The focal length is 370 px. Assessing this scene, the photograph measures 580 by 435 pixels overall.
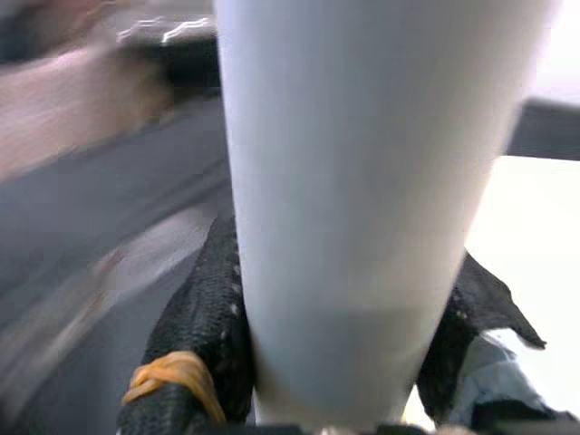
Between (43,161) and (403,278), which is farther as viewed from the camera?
(43,161)

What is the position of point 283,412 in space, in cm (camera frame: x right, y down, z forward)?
(-0.1, 3.8, 6.8)

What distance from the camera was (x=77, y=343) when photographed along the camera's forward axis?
0.244m

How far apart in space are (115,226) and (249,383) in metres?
0.307

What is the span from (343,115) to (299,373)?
0.042m

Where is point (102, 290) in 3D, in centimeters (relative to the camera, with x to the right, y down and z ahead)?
(-14.3, 5.9, 27.6)

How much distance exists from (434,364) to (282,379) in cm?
2.7

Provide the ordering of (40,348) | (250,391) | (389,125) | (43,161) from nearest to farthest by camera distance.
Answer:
(389,125) → (250,391) → (40,348) → (43,161)

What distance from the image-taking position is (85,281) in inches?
11.12

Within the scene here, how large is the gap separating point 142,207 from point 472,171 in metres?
0.342

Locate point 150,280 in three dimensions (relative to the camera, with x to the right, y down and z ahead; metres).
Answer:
(-0.109, 0.053, 0.284)

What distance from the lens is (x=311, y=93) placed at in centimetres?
4.6

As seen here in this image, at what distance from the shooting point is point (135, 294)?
27.3cm

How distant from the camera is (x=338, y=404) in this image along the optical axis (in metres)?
0.063

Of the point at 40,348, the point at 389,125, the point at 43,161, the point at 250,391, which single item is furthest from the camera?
the point at 43,161

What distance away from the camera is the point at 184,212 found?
34.7 centimetres

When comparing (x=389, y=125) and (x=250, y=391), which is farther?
(x=250, y=391)

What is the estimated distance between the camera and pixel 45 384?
0.740 feet

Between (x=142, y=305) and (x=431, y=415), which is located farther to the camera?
(x=142, y=305)

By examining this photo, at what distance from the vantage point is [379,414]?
0.067m

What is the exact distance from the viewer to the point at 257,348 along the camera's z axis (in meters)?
0.063

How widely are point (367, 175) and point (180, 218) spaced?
310 mm

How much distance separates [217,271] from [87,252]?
29.0 cm
